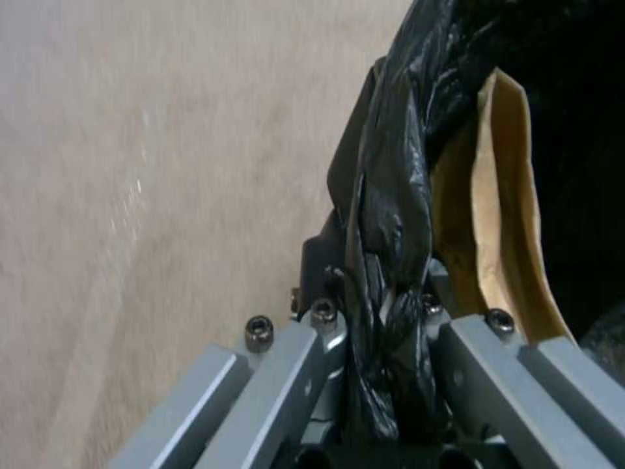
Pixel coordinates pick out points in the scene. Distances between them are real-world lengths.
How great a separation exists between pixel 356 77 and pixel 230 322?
44.4 centimetres

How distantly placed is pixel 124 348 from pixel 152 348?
45 millimetres

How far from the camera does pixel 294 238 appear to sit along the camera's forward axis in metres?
0.534

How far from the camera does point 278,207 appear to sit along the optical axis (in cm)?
56.7

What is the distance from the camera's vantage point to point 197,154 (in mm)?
625

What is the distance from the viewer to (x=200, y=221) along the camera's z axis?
22.60 inches

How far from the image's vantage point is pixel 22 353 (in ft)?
1.618

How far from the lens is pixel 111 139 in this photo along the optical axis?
0.680 metres

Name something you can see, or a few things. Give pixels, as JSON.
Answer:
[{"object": "bunched black bag", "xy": [391, 196]}]

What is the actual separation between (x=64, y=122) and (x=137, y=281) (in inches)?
14.91

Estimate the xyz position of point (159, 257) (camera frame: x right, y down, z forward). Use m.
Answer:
(-0.262, 0.027, 0.552)

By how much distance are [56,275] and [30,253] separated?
8.6 cm

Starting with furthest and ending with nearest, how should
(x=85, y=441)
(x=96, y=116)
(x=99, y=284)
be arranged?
1. (x=96, y=116)
2. (x=99, y=284)
3. (x=85, y=441)

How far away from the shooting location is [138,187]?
0.630 meters

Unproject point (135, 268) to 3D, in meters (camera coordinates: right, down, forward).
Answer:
(-0.302, 0.041, 0.547)

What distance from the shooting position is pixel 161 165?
0.644m

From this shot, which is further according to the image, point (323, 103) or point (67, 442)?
point (323, 103)

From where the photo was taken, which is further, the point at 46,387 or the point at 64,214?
the point at 64,214
